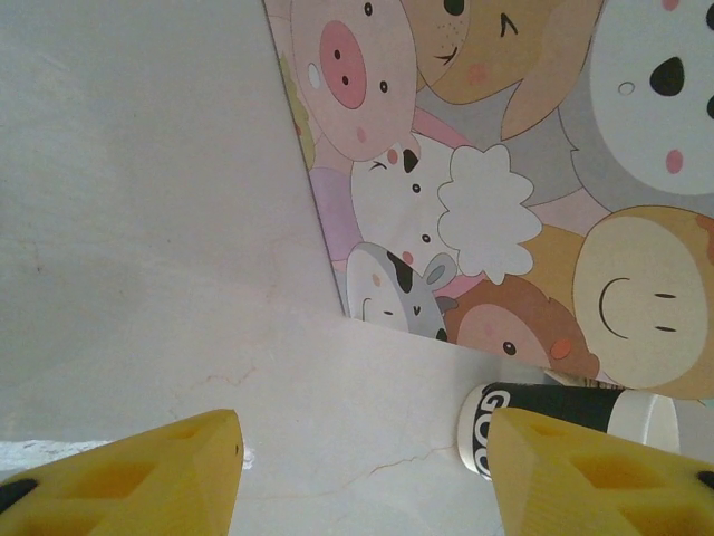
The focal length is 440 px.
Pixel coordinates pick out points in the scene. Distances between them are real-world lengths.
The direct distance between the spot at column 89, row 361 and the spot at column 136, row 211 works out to 5.0 cm.
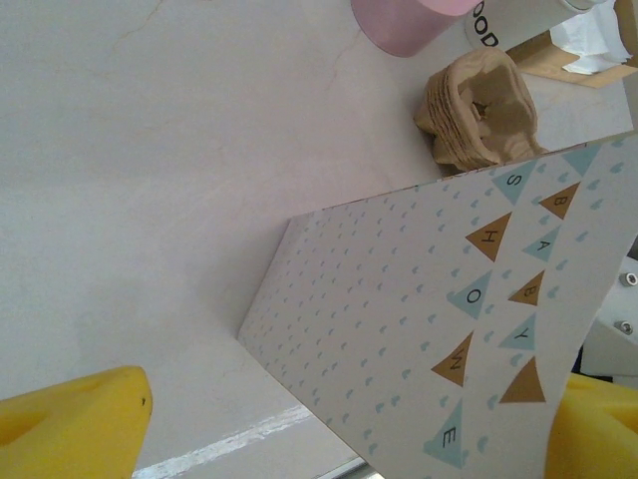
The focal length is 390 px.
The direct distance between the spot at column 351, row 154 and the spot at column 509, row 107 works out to 17.1 cm.
